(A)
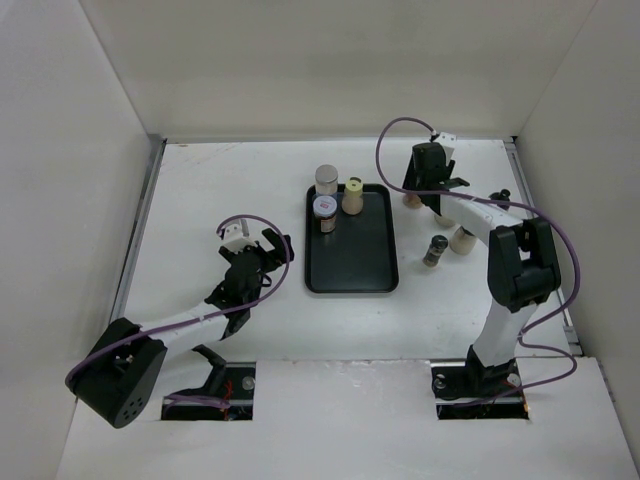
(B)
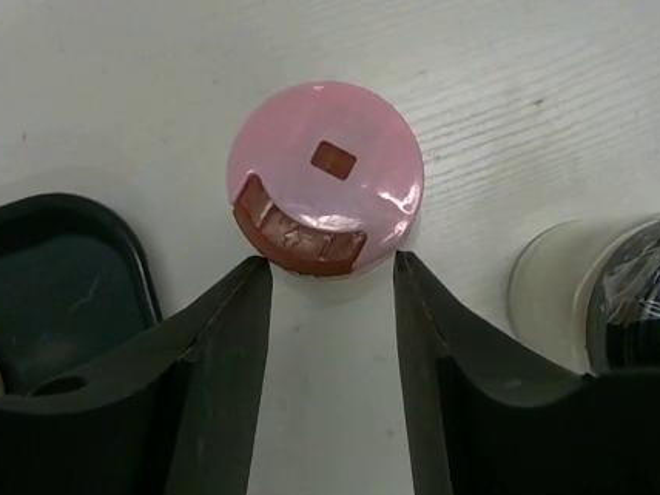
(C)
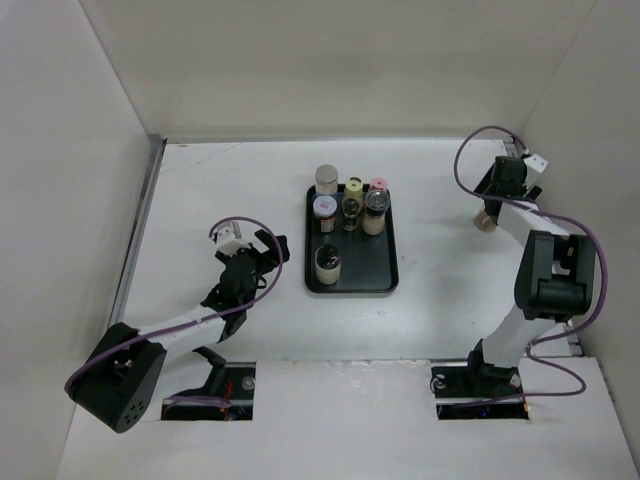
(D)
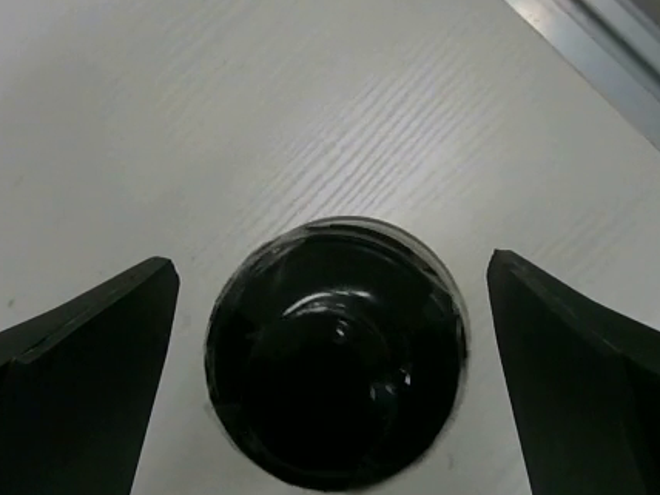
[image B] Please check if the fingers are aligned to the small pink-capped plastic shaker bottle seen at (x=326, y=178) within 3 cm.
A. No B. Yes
B. Yes
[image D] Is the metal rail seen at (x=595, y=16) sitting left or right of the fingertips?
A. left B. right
B. right
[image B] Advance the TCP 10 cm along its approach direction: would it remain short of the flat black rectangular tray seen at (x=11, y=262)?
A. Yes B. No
B. No
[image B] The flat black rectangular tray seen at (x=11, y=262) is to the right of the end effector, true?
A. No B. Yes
A. No
